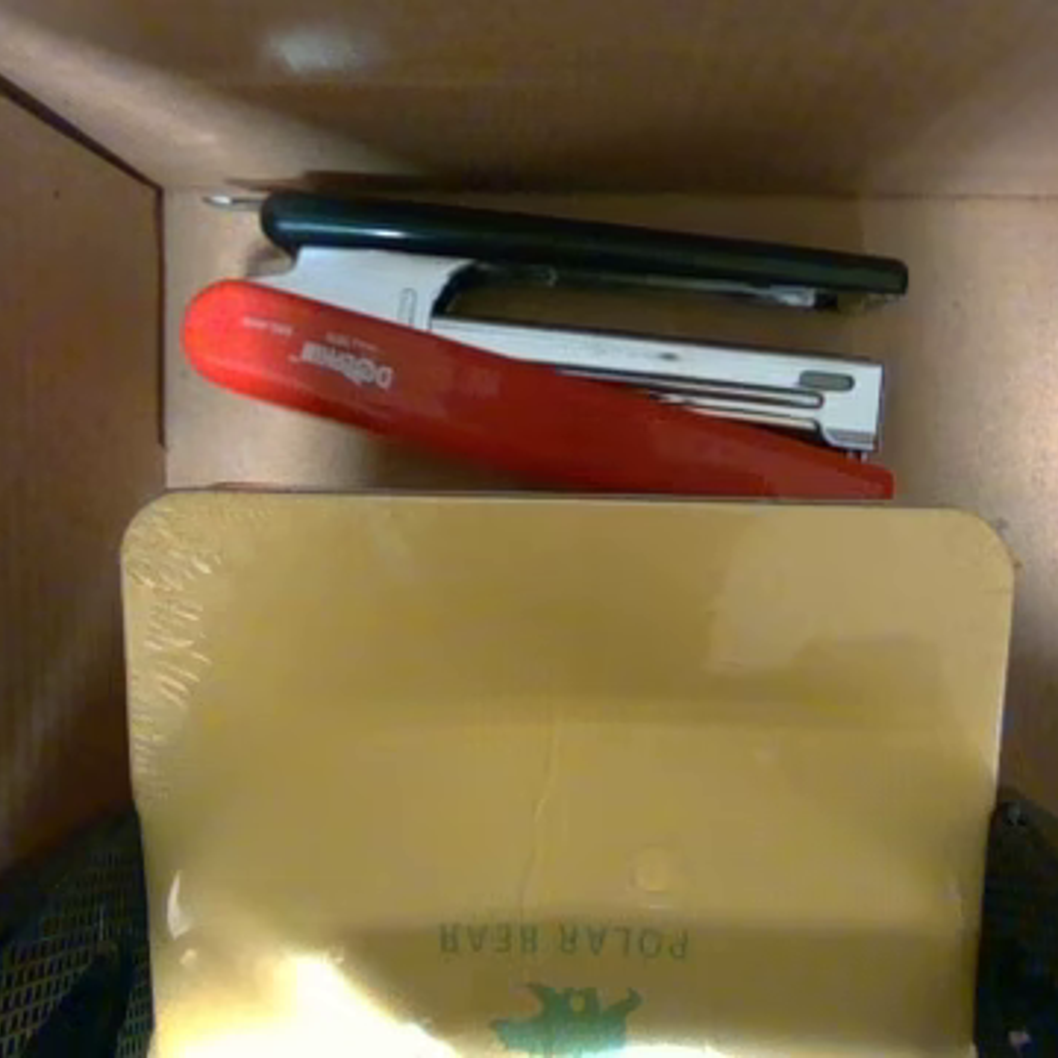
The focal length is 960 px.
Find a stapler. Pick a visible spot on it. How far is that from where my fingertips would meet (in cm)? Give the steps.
Where the fingertips would meet: at (544, 874), depth: about 9.5 cm
Stapler: at (598, 409), depth: about 13.6 cm
Forward = object depth - fingertip depth = 13.6 - 9.5 = 4.1 cm
Right of the fingertips: about 0.8 cm
Down from the fingertips: about -5.1 cm
Total distance = sqrt(forward^2 + right^2 + down^2) = sqrt(4.1^2 + 0.8^2 + (-5.1)^2) = 6.6 cm
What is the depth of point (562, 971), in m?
0.09
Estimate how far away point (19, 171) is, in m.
0.12
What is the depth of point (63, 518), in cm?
12.8
